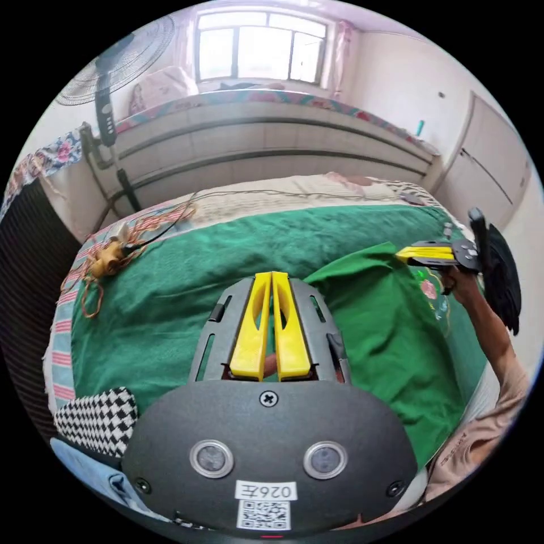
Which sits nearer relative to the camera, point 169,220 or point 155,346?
point 155,346

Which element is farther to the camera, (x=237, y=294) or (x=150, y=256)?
(x=150, y=256)

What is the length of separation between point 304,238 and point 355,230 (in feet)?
0.518

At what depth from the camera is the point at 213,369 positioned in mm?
59

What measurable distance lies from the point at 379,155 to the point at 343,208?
150.8cm

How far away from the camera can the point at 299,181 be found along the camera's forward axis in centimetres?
55.3

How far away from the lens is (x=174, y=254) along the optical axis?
0.326 meters

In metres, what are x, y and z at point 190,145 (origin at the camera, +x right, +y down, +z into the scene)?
(-0.536, -0.830, 0.718)

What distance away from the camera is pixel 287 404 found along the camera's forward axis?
43mm

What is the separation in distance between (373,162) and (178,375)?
6.717ft

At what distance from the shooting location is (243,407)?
0.042 metres

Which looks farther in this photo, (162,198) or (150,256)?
(162,198)

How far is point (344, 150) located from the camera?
105.1 cm

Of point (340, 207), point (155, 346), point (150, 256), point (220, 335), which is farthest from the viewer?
point (340, 207)

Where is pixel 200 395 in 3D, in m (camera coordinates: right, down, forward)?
(-0.027, 0.043, 0.044)

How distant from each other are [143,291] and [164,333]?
0.106m

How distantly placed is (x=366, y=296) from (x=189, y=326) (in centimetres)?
35.7

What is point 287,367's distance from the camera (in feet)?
0.206

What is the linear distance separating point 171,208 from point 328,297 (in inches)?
21.27

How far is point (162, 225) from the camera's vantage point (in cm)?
38.8

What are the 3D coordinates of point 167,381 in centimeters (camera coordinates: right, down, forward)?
(-18.8, 18.3, 20.4)

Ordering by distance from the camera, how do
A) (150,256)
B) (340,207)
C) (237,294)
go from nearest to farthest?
(237,294) < (150,256) < (340,207)

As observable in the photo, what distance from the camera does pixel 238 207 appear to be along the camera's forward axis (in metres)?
0.445
